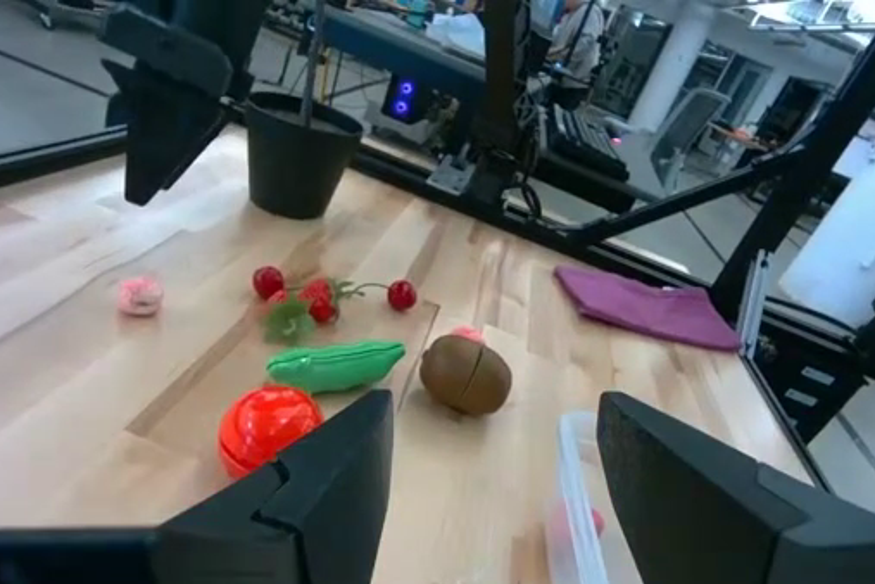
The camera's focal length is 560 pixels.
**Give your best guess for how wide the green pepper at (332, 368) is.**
About 3 cm.

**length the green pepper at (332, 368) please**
My estimate is 9 cm.

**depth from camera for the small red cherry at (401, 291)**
49 cm from the camera.

